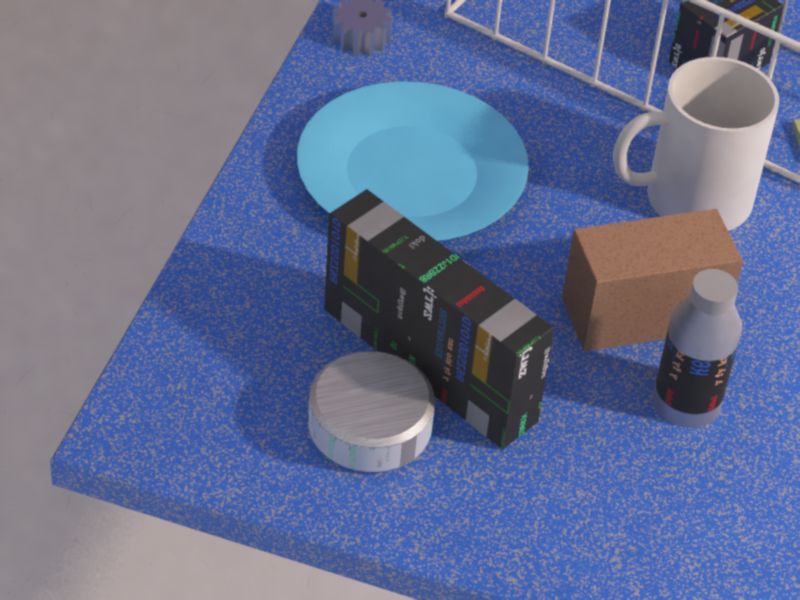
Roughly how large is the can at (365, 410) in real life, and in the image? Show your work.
True size ~ 8.3 cm
Edges: (309, 408), (433, 414)
Size in the image = sqrt((433 - 309)**2 + (414 - 408)**2) = 124 px
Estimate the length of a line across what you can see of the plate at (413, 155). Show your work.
True size ~ 17.5 cm
Edges: (305, 128), (524, 184)
Size in the image = sqrt((524 - 305)**2 + (184 - 128)**2) = 226 px
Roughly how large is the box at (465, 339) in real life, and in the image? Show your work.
True size ~ 18.8 cm
Edges: (328, 231), (541, 399)
Size in the image = sqrt((541 - 328)**2 + (399 - 231)**2) = 271 px
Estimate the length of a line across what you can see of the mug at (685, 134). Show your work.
True size ~ 10.3 cm
Edges: (631, 121), (765, 155)
Size in the image = sqrt((765 - 631)**2 + (155 - 121)**2) = 138 px
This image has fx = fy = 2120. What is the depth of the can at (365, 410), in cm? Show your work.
Depth = focal length * true size / size in the image = 2120 * 8.3 / 124 = 141.9 cm
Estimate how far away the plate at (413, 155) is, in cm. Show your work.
Depth = focal length * true size / size in the image = 2120 * 17.5 / 226 = 164.2 cm
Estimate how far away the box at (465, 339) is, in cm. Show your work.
Depth = focal length * true size / size in the image = 2120 * 18.8 / 271 = 147.1 cm
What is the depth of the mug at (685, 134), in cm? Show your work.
Depth = focal length * true size / size in the image = 2120 * 10.3 / 138 = 158.2 cm
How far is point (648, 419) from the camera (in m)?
1.480
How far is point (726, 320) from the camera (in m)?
1.411
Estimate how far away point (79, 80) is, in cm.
275.2
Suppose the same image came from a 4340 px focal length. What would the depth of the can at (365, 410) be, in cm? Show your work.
Depth = focal length * true size / size in the image = 4340 * 8.3 / 124 = 290.5 cm
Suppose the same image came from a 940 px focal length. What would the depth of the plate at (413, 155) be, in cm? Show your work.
Depth = focal length * true size / size in the image = 940 * 17.5 / 226 = 72.8 cm
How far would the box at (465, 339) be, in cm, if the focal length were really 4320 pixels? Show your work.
Depth = focal length * true size / size in the image = 4320 * 18.8 / 271 = 299.7 cm
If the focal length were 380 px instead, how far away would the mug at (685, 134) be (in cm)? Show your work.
Depth = focal length * true size / size in the image = 380 * 10.3 / 138 = 28.4 cm
